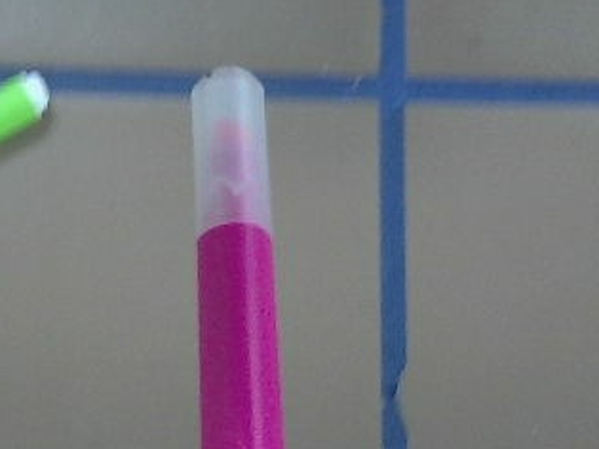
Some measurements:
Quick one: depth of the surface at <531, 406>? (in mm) The camera is 337 mm from the surface at <531, 406>.
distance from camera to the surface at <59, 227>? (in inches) The camera is 12.5 in from the surface at <59, 227>.
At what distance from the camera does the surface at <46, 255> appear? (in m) Looks like 0.316 m.
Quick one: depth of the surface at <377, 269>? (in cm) I'd estimate 33.6 cm.
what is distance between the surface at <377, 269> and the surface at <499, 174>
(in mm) approx 60 mm
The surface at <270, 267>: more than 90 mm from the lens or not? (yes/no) Yes.
